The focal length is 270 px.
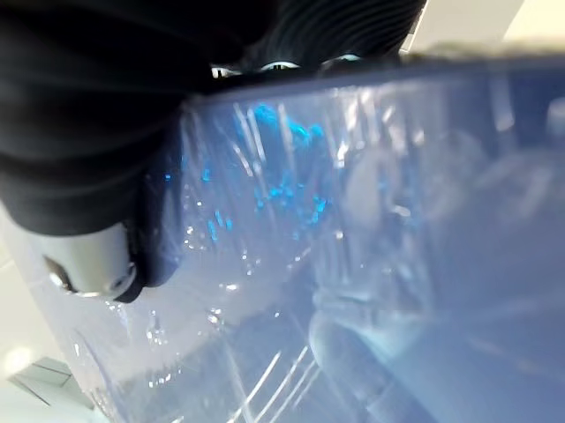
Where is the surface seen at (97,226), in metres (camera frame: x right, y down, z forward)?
(-0.096, 0.002, 0.143)

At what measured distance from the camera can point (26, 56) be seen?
0.274 ft

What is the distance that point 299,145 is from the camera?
10.7 cm

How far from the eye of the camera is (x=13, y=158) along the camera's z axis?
0.111 m

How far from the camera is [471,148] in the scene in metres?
0.087

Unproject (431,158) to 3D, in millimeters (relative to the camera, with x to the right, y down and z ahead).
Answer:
(54, -22, 92)

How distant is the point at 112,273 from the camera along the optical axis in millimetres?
161

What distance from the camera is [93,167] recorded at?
0.124 meters

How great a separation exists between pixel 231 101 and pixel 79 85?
0.056 metres

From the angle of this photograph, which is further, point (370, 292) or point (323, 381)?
point (323, 381)

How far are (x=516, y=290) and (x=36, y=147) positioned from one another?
0.191m

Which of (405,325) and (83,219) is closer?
(405,325)

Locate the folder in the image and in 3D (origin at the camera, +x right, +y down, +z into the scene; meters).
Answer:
(380, 256), at (0.040, 0.013, 0.102)

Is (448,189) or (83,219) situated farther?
(83,219)

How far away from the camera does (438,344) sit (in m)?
0.100

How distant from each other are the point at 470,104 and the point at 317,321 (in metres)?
0.103

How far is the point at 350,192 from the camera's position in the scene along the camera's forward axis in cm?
10.4

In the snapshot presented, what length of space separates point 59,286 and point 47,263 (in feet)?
0.117
